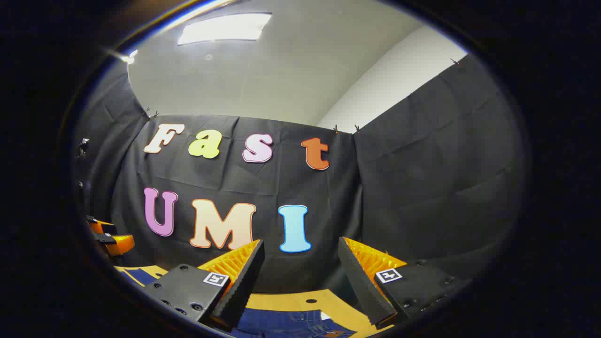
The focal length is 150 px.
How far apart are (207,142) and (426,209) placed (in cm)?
131.7

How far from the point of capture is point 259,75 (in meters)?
1.63

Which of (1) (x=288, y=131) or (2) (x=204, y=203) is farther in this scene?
(1) (x=288, y=131)

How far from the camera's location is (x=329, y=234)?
0.79m

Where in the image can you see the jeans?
(291,324)

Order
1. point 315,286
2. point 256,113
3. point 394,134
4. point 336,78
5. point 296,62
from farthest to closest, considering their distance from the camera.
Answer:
point 256,113 → point 336,78 → point 296,62 → point 394,134 → point 315,286

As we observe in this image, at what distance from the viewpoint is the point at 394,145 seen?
32.81 inches

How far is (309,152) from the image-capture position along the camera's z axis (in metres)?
1.00

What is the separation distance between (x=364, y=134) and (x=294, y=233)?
99.2 cm

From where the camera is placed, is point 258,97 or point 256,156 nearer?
point 256,156

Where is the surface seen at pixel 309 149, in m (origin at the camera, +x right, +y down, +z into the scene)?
(0.053, -0.174, 1.009)

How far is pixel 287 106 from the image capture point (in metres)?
2.27

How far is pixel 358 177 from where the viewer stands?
1056 mm

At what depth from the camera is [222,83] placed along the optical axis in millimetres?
1632

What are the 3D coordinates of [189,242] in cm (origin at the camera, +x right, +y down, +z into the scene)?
(-59.5, 42.3, 55.1)

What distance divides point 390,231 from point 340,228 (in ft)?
1.02

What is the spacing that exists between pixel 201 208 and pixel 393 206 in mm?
1067

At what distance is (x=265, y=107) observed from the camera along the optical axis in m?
2.25
